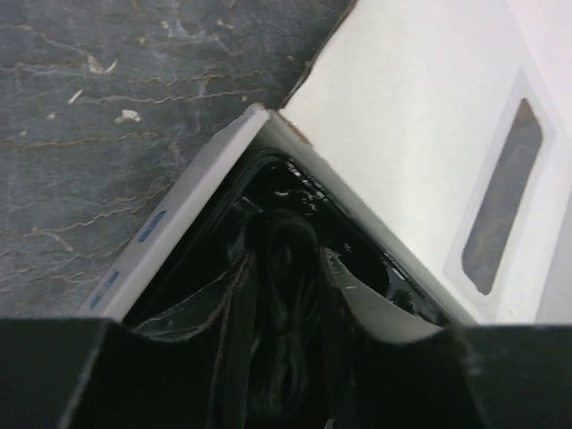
[request] Need depth of pixel (432, 393) from the camera. (in metres) Roughly is fine.
[reply] 0.03 m.
[request] Need the farther of pixel (446, 189) and pixel (499, 298) from the camera.
[reply] Pixel (499, 298).
[request] Out of pixel (289, 282) and pixel (247, 74), which is closer in?
[reply] Pixel (289, 282).
[request] Guess how far pixel (130, 171) is from the lens. (in metres) Roughly is fine.
[reply] 0.16 m.
[request] Tell me if pixel (43, 71) is nearer to the camera than 0.3 m.
[reply] Yep.
[request] what's the real distance pixel (289, 282) to pixel (446, 189)
(in metres) Roughly is fine.
[reply] 0.11 m.
